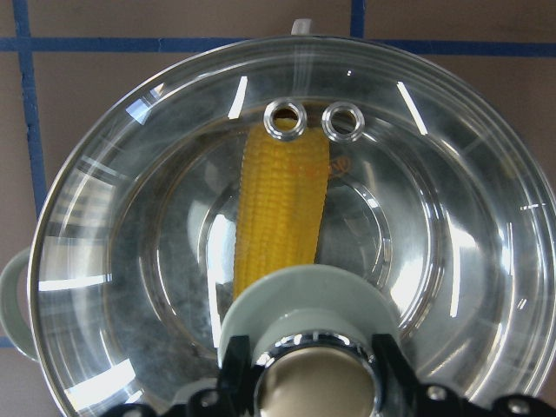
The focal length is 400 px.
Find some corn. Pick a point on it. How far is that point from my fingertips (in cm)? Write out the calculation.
Where the fingertips would meet: pixel (310, 356), depth ≈ 16.0 cm
Corn: pixel (283, 216), depth ≈ 22.2 cm
Forward = object depth - fingertip depth = 22.2 - 16.0 = 6.2 cm
Right of the fingertips ≈ -1.1 cm
Down from the fingertips ≈ -5.4 cm
Total distance = √(forward² + right² + down²) = √(6.2² + (-1.1)² + (-5.4)²) = 8.3 cm
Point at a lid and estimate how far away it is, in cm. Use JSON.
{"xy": [453, 216], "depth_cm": 23.8}
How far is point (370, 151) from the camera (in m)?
0.25
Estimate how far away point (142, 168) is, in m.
0.18
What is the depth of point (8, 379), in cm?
34.8
